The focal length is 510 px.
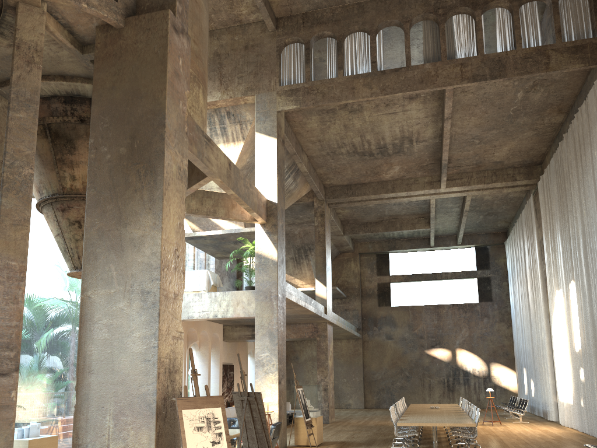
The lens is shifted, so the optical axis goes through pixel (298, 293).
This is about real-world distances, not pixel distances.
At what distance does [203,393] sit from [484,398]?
1570 centimetres

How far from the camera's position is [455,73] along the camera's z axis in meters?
12.7

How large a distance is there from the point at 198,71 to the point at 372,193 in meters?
11.6

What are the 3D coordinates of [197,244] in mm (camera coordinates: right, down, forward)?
(-3347, -1636, 17051)

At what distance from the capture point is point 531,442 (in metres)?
13.4

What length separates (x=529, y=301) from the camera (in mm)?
21670

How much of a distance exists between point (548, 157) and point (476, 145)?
279 centimetres

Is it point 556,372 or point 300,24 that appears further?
point 556,372

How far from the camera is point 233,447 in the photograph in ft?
35.3

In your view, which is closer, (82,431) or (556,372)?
(82,431)

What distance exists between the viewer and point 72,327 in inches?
1915

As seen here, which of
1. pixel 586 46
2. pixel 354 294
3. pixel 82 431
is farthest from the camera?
pixel 354 294

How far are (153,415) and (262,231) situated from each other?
8.07m

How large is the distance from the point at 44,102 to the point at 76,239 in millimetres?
2286

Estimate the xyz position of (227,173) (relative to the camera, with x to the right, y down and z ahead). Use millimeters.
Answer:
(-1484, -2509, 10736)

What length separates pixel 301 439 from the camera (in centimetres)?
1311

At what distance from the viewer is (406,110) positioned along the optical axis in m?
14.9

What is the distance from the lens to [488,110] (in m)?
14.9

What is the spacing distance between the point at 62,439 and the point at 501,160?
4082 centimetres

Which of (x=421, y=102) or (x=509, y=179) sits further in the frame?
(x=509, y=179)

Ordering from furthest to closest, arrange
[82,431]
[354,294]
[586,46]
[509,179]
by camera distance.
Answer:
[354,294]
[509,179]
[586,46]
[82,431]

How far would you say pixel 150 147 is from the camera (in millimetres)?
6386

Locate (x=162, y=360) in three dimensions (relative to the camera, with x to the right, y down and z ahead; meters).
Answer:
(-1.59, 0.78, 6.00)
